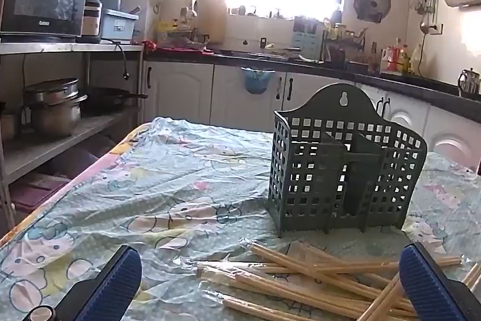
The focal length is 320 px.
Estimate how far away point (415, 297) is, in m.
0.094
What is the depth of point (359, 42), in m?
2.133
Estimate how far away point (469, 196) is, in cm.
50.7
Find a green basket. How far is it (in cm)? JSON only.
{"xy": [344, 165], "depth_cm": 33.1}
